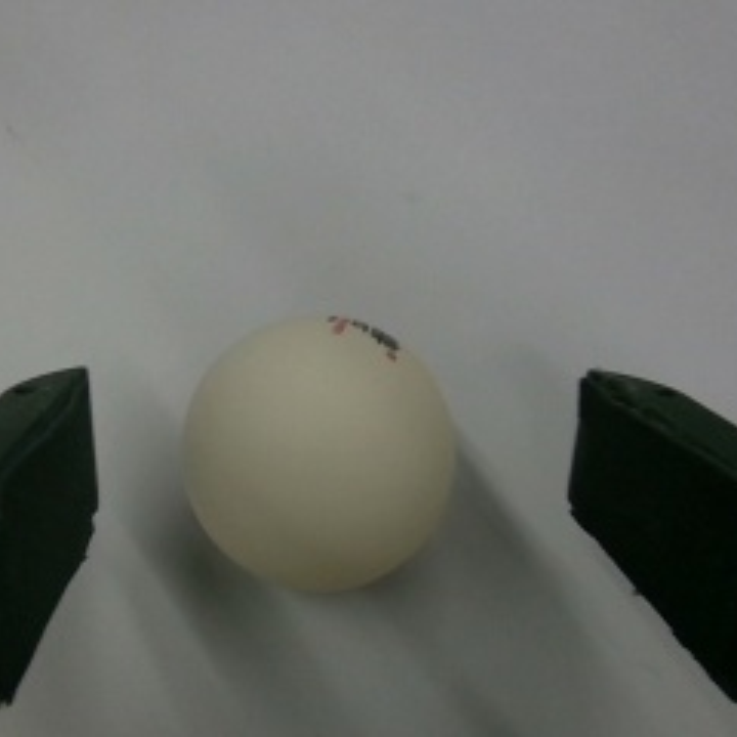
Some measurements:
i need the depth for the small white ball at pixel x=320, y=456
3.2 inches.
What would you say the width of the small white ball at pixel x=320, y=456 is?
1.5 inches.
